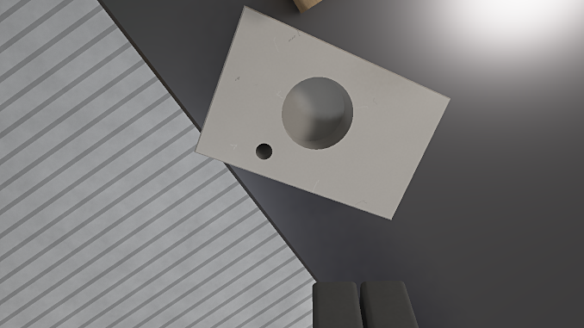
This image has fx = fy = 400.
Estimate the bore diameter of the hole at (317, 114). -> 0.028 m.
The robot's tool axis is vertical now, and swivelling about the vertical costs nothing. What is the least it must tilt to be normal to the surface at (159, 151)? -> 0°.
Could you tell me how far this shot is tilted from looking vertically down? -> 17°.
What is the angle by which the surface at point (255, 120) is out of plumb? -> 90°.
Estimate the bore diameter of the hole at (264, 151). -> 0.006 m.
